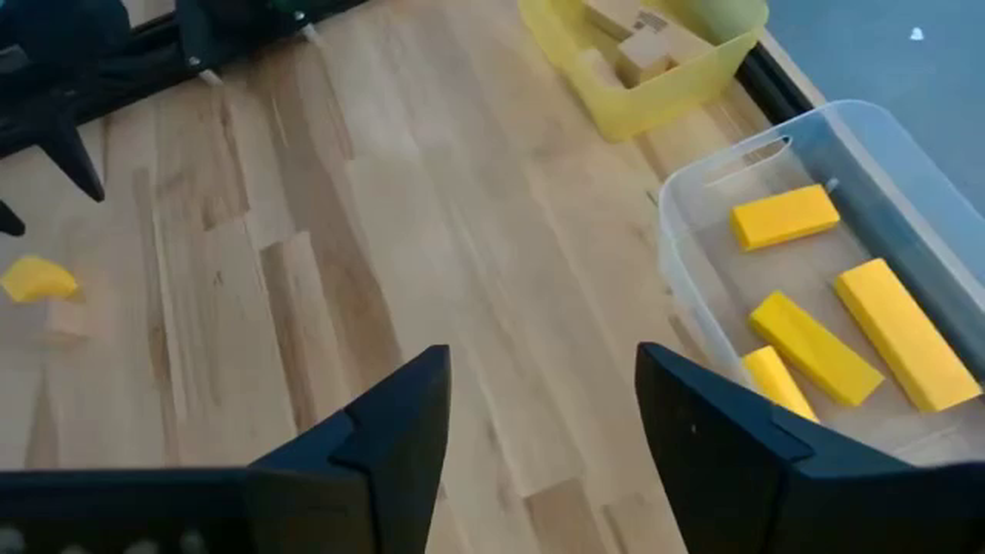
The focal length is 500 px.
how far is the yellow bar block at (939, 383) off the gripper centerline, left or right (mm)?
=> right by 237
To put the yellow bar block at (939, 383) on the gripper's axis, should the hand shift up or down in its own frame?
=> down
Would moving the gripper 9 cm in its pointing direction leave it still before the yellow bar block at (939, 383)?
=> yep
